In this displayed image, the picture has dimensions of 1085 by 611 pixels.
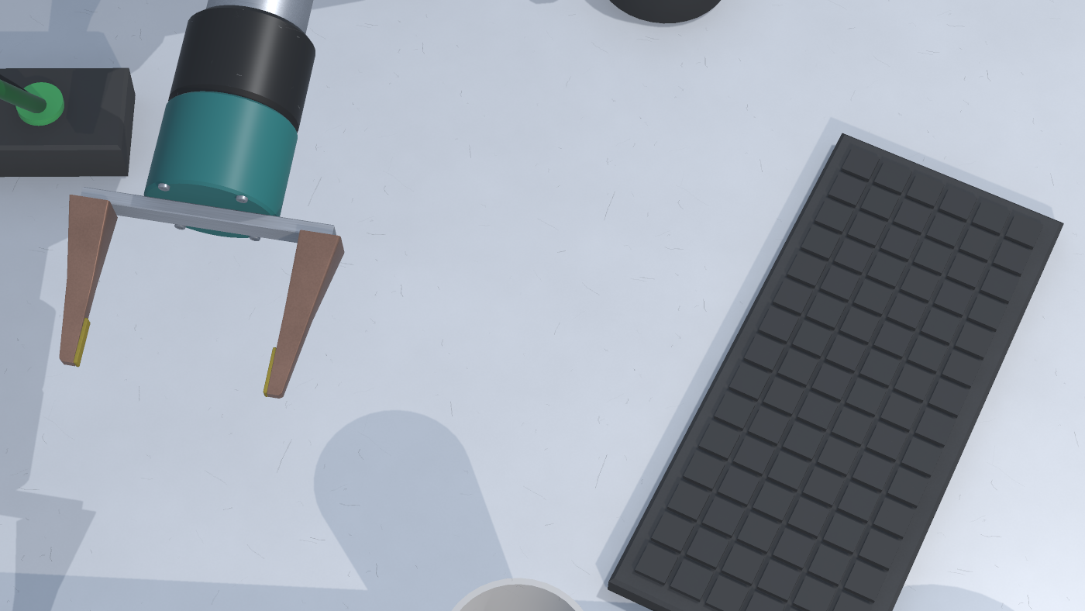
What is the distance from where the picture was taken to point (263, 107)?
92.9 centimetres

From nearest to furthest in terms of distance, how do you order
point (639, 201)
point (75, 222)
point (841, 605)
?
1. point (75, 222)
2. point (841, 605)
3. point (639, 201)

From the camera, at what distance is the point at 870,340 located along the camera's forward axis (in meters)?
1.125

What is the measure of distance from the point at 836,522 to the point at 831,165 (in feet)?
0.710

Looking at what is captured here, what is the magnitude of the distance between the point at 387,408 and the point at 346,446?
30 mm

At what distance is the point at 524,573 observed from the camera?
42.05 inches

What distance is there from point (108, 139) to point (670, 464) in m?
0.351

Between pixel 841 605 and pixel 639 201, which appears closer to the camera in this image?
pixel 841 605

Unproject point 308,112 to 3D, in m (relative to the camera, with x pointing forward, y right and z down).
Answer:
(1.207, -0.131, -0.108)

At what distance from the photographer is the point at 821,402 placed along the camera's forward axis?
110.2cm

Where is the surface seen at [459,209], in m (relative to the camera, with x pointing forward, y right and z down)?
(1.176, -0.045, -0.052)

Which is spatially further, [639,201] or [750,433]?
[639,201]

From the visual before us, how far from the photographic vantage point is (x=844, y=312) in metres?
1.133

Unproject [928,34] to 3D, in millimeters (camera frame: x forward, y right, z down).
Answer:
(1245, 223, -157)

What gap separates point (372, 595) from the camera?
1.060 metres

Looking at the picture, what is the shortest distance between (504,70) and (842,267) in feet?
0.745

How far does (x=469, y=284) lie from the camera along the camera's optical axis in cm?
115.3

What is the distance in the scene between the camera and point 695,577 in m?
1.051

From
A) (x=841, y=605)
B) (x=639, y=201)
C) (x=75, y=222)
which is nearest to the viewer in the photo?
(x=75, y=222)

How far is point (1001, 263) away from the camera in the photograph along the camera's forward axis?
1147 millimetres

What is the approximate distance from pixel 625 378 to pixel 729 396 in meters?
0.058

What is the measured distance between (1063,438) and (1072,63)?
0.244 m

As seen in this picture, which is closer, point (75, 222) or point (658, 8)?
point (75, 222)
